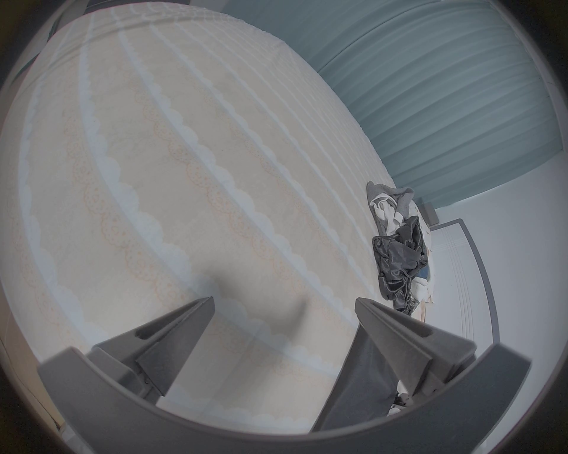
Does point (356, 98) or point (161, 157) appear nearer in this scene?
point (161, 157)

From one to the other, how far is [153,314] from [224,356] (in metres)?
0.058

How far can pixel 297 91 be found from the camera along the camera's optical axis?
338 mm

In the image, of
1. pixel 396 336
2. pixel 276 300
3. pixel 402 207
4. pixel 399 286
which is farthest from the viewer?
pixel 402 207

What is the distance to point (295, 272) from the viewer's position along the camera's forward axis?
15.4cm

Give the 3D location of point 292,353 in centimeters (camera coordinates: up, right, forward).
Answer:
(-12.2, 1.0, 12.2)

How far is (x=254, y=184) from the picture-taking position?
0.154 metres

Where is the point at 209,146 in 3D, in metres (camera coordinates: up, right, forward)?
(0.079, -0.072, 0.132)

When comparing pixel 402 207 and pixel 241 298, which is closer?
pixel 241 298

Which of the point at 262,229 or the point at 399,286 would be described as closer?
the point at 262,229

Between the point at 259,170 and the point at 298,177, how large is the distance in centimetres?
6.3

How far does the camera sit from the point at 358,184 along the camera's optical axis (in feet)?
1.222

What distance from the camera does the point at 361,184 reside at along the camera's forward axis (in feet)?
1.264

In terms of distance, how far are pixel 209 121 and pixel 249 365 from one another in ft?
0.779

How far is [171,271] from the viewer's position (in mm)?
87

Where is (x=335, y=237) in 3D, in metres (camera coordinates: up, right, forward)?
(-0.017, 0.079, 0.221)

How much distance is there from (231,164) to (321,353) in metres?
0.230

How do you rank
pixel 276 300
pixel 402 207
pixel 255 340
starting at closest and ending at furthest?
pixel 255 340
pixel 276 300
pixel 402 207

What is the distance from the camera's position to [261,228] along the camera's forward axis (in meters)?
0.144

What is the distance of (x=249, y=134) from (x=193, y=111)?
7.2cm

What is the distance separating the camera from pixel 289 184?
7.43 inches

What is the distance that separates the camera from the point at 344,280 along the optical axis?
0.206 metres

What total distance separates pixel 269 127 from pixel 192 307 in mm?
231
